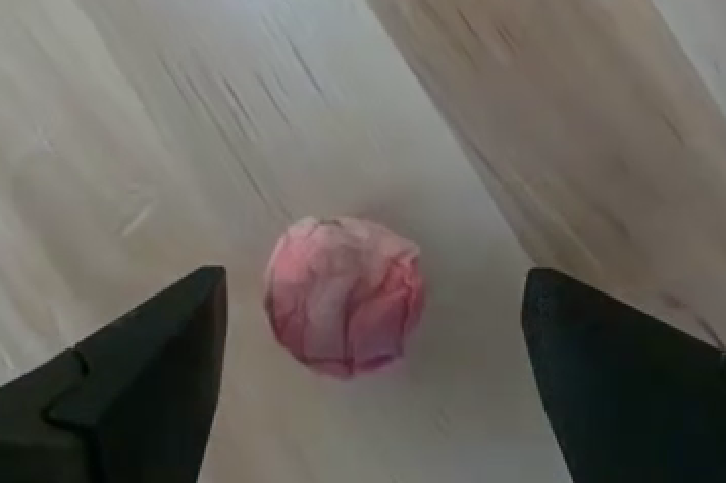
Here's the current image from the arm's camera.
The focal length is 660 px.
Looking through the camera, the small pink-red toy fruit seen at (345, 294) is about 0.100 m away.
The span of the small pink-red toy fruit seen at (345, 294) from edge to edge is 0.025 m.
